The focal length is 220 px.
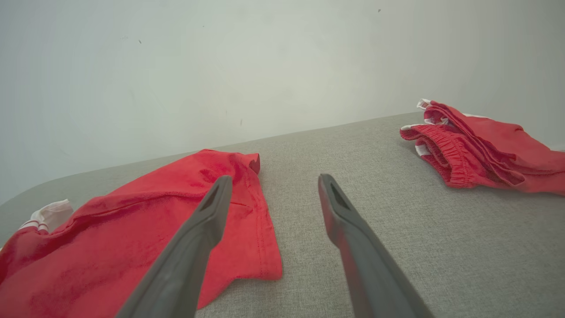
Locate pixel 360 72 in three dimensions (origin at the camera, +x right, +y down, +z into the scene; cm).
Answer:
(19.7, -26.8, 55.5)

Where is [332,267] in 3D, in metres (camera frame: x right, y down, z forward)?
(0.041, 0.078, 0.184)

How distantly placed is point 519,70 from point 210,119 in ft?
2.789

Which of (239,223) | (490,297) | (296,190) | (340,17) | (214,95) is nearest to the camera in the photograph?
(490,297)

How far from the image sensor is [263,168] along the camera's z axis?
1.096 ft

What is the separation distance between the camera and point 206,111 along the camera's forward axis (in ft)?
1.972

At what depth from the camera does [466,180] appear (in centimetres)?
21.5

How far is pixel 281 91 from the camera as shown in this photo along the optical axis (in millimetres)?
577

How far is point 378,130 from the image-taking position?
15.25 inches

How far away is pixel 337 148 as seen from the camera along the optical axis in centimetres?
34.9

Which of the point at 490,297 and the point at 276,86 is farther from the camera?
the point at 276,86

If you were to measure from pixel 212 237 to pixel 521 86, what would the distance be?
88.3 cm

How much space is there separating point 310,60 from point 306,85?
0.060 m

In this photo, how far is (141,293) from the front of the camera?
5.6cm

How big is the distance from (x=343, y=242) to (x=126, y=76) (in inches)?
27.47

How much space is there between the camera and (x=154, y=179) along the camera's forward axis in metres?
0.242

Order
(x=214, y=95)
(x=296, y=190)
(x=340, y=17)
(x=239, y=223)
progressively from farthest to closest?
1. (x=214, y=95)
2. (x=340, y=17)
3. (x=296, y=190)
4. (x=239, y=223)

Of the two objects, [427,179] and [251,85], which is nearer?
[427,179]

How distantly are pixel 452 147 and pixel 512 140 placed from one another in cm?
10.3

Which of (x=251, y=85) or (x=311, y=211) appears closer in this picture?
(x=311, y=211)

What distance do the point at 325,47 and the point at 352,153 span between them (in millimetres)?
345

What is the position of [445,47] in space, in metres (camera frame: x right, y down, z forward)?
(0.402, -0.322, 0.524)

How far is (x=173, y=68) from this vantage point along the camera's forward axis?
544mm
